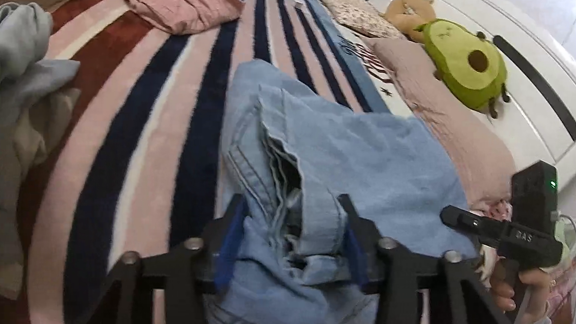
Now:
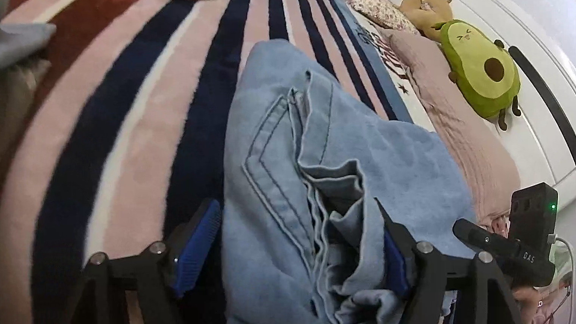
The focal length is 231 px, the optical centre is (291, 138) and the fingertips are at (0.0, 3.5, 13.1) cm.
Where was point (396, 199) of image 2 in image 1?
[365, 181]
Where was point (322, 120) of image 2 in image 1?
[278, 115]
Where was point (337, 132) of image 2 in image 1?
[293, 124]
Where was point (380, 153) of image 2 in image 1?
[343, 142]
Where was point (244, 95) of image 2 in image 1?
[230, 104]
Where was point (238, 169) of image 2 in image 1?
[226, 157]
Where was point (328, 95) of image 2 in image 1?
[279, 97]
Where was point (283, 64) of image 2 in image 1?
[258, 78]
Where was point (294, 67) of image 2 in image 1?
[267, 79]
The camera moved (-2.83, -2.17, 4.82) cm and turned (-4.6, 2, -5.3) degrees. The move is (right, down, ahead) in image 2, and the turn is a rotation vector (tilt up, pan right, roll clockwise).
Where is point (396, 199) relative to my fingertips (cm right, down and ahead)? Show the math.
Match in image 1: (365, 181)
Lens distortion: too large to triangulate
Estimated depth ≈ 14.7 cm
Right of the camera ≈ 7.4 cm
Down from the camera ≈ 4.3 cm
From the fingertips = (right, down, depth) - fingertips = (7.4, 4.3, 14.7) - (0.0, 3.5, 13.1) = (7.4, 0.8, 1.6) cm
If I closed now, would that point be between the fingertips? no
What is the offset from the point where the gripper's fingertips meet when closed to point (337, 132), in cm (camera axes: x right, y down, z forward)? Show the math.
Match in image 1: (293, 124)
Lens distortion: small
With the camera's turn undone = (293, 124) rotated by (4.6, -2, 5.3) degrees = (287, 105)
Shift in x = 287 - 337 = -50 px
Pixels from centre = 287 - 291 = -4 px
Depth = (focal length · move right - pixels from centre · move ahead) / shift = (231 · (-2.83) - (-4) · 4.82) / (-50) = (-653.73 - (-19.28)) / (-50) = -634.45 / (-50) = 12.7 cm
Right of the camera = (x - centre x) · depth / focal length = (337 - 291) · 12.7 / 231 = 2.5 cm
Down from the camera = (y - centre y) · depth / focal length = (132 - 138) · 12.7 / 231 = -0.3 cm
From the fingertips = (right, down, depth) - fingertips = (2.5, -0.3, 12.7) - (0.0, 3.5, 13.1) = (2.5, -3.8, -0.4) cm
If I closed now, would that point be between the fingertips? no
